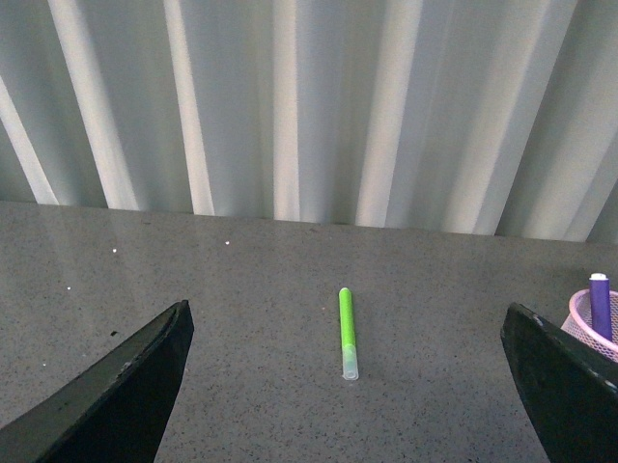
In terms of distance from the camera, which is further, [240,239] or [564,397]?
[240,239]

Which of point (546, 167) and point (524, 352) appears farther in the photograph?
point (546, 167)

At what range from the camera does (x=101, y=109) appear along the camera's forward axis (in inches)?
23.00

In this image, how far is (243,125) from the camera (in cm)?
62.6

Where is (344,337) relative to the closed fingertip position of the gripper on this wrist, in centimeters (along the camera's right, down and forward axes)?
(3.1, 9.2, 33.6)

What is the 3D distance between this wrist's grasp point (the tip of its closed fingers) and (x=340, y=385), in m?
0.32

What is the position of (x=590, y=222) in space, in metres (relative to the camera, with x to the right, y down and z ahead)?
(0.485, -0.025, 0.657)

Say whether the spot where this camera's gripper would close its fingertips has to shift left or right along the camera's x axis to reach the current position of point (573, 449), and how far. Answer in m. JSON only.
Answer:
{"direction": "right", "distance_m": 0.044}

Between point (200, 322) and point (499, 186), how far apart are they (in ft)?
1.66

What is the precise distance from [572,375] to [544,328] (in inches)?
0.48

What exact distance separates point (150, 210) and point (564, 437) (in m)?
0.72

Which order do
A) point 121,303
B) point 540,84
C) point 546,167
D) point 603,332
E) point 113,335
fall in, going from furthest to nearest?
1. point 546,167
2. point 540,84
3. point 121,303
4. point 113,335
5. point 603,332

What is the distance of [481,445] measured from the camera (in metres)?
0.35

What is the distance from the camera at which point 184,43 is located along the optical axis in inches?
20.42

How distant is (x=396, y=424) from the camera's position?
35.8cm

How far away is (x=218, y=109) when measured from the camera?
1.950 ft

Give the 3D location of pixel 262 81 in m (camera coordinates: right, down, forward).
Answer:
(-0.071, -0.235, 0.581)

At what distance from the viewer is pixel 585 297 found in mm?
389

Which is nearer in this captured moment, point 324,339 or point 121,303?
point 324,339

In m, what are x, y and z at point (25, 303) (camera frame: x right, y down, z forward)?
(-0.356, 0.084, 0.479)

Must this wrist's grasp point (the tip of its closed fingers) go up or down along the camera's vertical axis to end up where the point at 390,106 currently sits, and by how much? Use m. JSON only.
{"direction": "up", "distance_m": 0.210}

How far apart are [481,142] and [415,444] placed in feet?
1.49

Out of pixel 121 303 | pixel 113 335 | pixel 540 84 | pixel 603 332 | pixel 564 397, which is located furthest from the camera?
pixel 540 84

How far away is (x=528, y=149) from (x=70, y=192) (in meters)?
0.80

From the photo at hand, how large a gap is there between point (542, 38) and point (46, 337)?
2.323ft

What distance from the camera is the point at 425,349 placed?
440 mm

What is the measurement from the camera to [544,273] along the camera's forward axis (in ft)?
1.91
